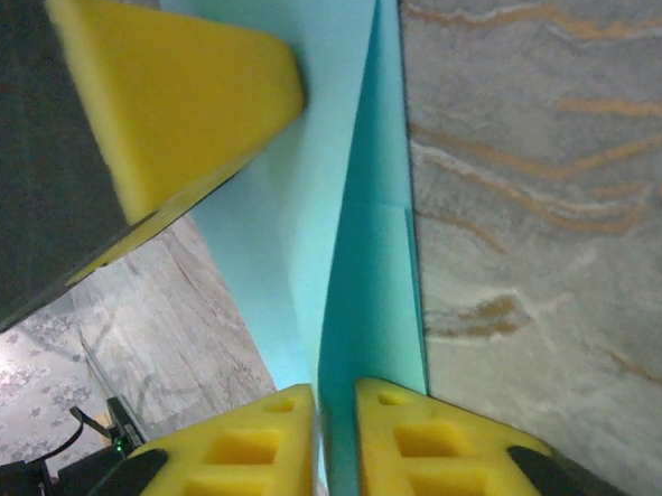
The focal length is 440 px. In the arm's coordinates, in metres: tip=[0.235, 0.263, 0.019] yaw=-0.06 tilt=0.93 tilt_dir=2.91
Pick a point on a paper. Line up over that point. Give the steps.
Paper: at (308, 231)
Going straight down, the gripper lands at: (339, 402)
Offset right in the image: about -0.014 m
Offset up in the image: about 0.034 m
Image right, in the arm's axes = (cos(yaw), sin(yaw)) = (cos(-0.06), sin(-0.06)) = (0.998, -0.060)
Image up, in the arm's axes = (-sin(yaw), cos(yaw)) = (0.060, 0.998)
Move = offset right * image right + offset up * image up = -0.014 * (0.998, -0.060) + 0.034 * (0.060, 0.998) = (-0.012, 0.035) m
New position = tip + move = (0.235, 0.263) + (-0.012, 0.035) = (0.223, 0.298) m
Distance to move = sqrt((-0.012)^2 + 0.035^2) = 0.037 m
Already lined up (within 0.02 m)? 0.037 >= 0.02, so no
